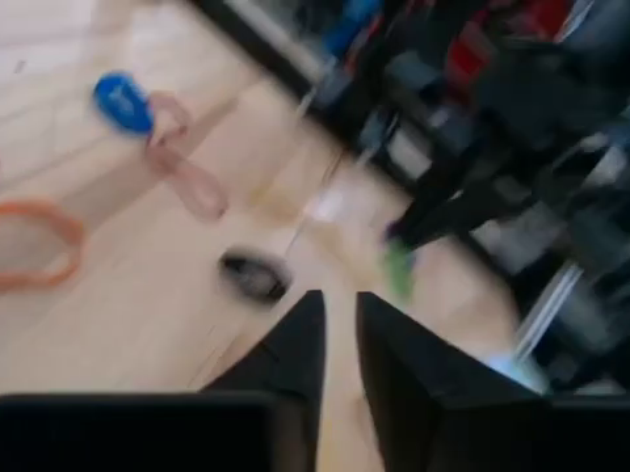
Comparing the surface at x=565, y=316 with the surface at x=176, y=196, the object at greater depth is the surface at x=565, y=316.
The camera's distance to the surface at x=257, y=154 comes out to 42.8 centimeters.
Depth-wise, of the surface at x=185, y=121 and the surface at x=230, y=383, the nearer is the surface at x=230, y=383.
